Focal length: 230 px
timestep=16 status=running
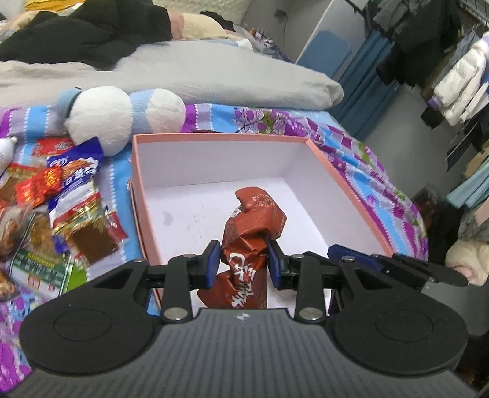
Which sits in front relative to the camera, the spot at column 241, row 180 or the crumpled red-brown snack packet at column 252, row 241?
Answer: crumpled red-brown snack packet at column 252, row 241
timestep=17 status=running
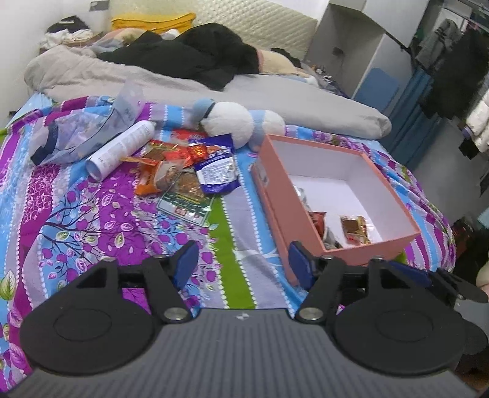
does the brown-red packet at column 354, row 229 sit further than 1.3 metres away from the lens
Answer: No.
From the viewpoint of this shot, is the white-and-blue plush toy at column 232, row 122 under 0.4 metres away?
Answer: No.
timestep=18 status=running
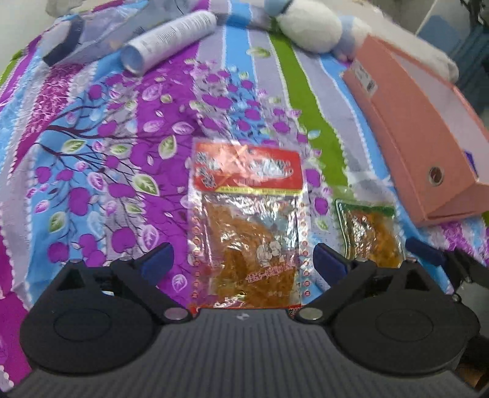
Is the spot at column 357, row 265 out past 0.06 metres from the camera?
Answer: Yes.
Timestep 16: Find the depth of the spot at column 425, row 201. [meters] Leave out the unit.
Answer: 1.342
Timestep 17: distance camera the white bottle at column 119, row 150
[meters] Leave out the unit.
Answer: 0.438
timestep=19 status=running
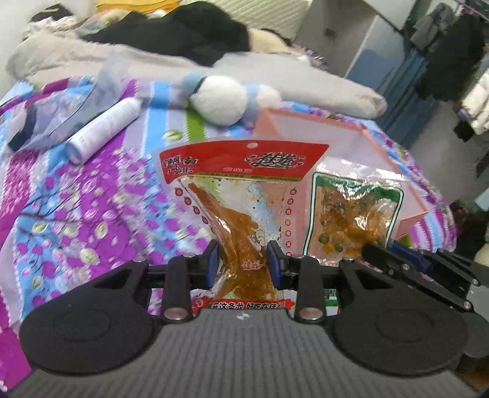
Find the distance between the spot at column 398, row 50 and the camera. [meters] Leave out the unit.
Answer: 1.617
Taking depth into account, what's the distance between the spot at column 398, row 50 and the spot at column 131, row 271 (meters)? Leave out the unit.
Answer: 2.695
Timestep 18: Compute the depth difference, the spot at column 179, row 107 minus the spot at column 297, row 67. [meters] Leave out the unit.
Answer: -0.130
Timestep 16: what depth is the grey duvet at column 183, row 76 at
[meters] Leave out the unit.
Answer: 0.530
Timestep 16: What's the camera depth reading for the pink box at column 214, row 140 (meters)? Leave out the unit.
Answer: 0.344
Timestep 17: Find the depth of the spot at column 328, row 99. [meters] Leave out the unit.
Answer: 1.032
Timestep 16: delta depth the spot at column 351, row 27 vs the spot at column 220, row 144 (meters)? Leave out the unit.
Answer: 1.169
